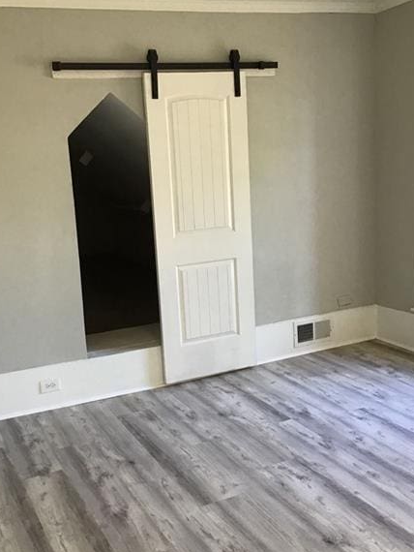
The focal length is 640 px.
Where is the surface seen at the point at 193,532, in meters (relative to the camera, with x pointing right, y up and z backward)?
(-0.05, -1.06, -2.64)

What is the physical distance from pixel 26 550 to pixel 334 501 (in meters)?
1.32

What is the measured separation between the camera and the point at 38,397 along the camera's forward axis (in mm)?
3975

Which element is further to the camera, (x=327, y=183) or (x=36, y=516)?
(x=327, y=183)

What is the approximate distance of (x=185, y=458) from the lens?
3.27 m

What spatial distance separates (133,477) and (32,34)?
8.38ft

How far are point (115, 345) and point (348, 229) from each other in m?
1.98

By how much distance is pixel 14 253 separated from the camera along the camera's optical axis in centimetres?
383

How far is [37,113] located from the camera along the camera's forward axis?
378 cm

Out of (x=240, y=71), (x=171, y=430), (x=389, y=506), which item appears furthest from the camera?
(x=240, y=71)

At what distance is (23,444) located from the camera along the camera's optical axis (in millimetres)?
3525

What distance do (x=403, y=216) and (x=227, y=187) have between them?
135 cm

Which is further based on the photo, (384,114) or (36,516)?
(384,114)

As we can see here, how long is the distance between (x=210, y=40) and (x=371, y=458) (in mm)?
2765

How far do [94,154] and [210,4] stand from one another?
2.56 m

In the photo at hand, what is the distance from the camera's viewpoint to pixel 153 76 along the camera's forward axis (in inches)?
158

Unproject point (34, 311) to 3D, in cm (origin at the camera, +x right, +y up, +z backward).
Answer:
(-107, -22, -393)

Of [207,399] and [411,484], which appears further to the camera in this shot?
[207,399]

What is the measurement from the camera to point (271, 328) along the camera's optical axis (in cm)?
473

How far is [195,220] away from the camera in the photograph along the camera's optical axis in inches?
169

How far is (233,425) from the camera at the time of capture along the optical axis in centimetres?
365

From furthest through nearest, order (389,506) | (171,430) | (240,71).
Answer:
1. (240,71)
2. (171,430)
3. (389,506)

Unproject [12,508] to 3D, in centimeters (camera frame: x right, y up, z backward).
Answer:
(-88, -105, -286)
